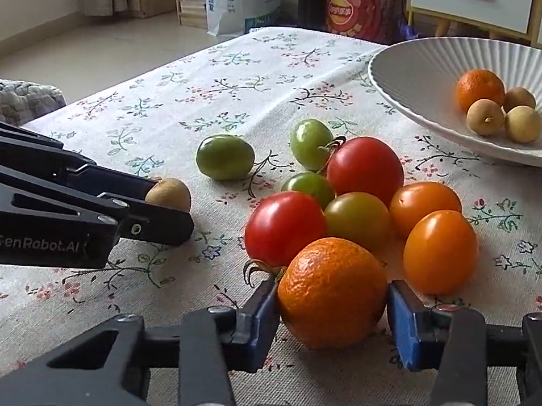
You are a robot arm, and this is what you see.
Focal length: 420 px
> Which side of the small orange tomato at (441,246), left or right from the camera's view, can a gripper come in from sideways with no risk of bumping the big red tomato at (286,220)?
A) left
B) right
B) right
> Sweeping the big red tomato at (286,220) away from the small orange tomato at (441,246) means moving it which way in the image, right or left?
A) right
B) left
B) left
